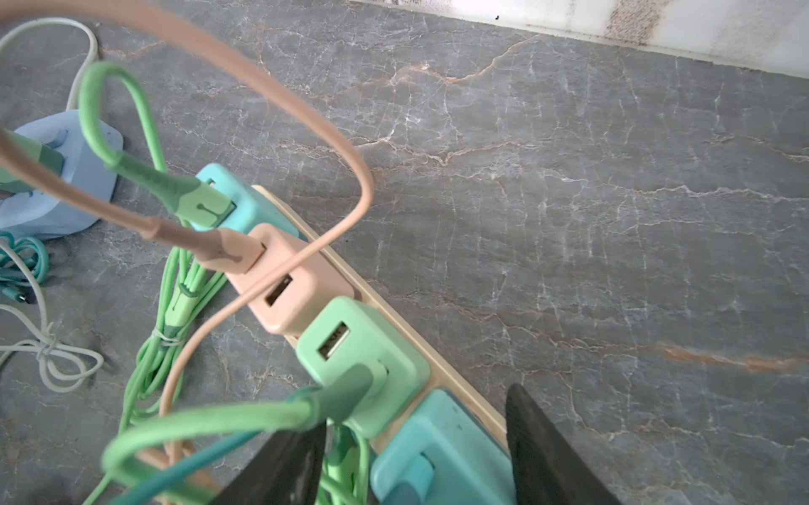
- With respect to the gripper, is the teal charger at (254, 211) located on the left or on the right? Answer in a sentence.
- To line up with the teal charger at (254, 211), the gripper must shift left.
- up or down in the picture so the gripper points at the teal charger at (254, 211)
Answer in a sentence.
- Pointing the TCP at the teal charger at (254, 211) means moving it in the image up.
- Along the approach direction, how far is the teal charger at (254, 211) past the fingertips (centimeters)? Answer in a sentence.
- In the pointing direction, the distance still to close between the jaws and the teal charger at (254, 211) is 5.0 centimeters.
